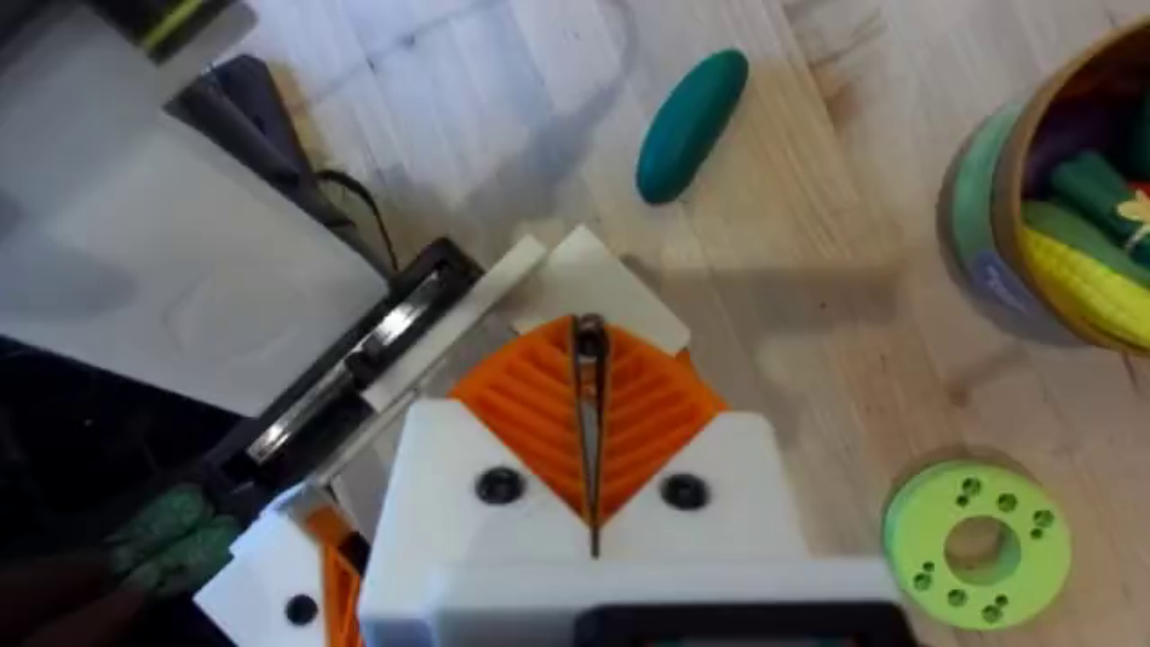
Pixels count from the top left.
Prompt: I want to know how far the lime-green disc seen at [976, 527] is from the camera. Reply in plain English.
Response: From the lens, the lime-green disc seen at [976, 527] is about 36 cm away.

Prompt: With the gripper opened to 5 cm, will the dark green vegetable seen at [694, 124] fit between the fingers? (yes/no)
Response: yes

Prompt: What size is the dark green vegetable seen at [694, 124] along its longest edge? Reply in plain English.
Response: Along its longest axis, the dark green vegetable seen at [694, 124] measures 9 cm.

